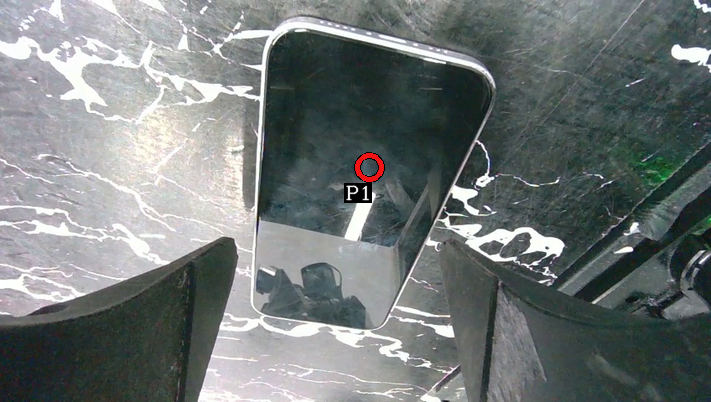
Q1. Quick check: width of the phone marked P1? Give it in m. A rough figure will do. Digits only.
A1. 0.07

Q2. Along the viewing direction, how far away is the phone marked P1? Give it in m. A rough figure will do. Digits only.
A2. 0.13

